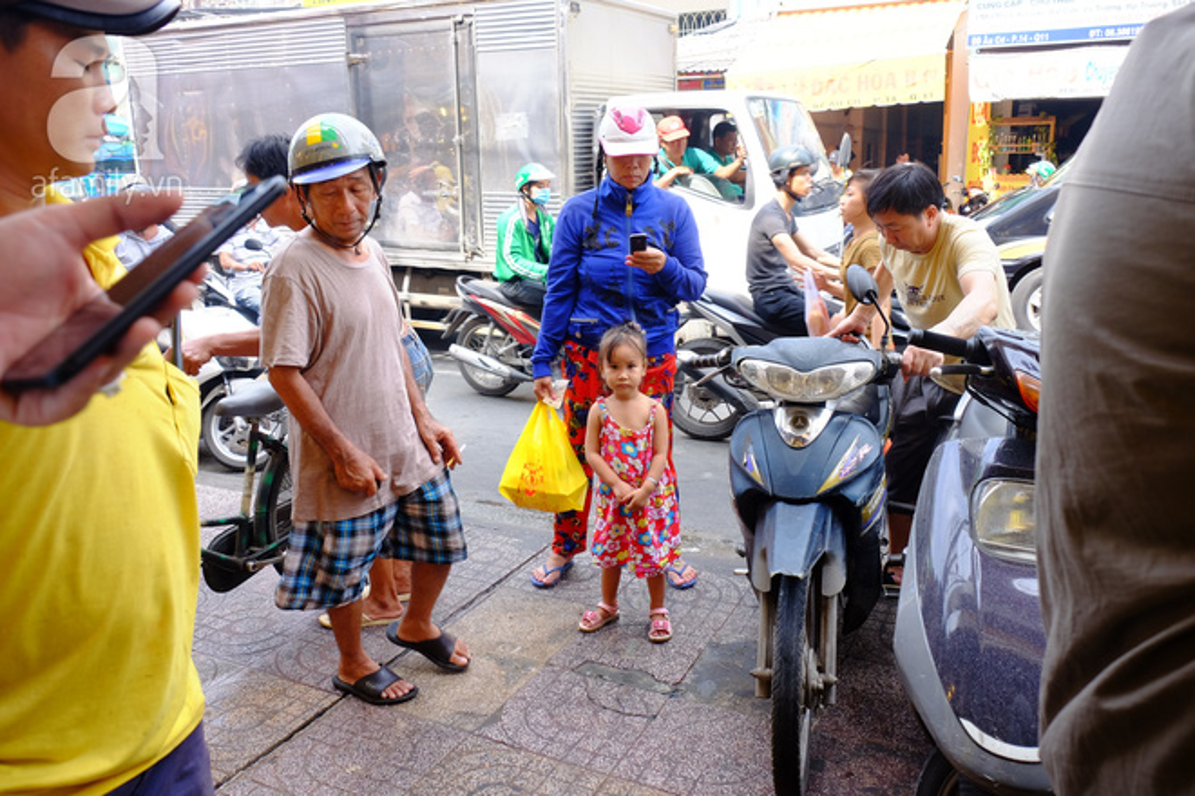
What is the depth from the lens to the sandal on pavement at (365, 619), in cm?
377.0
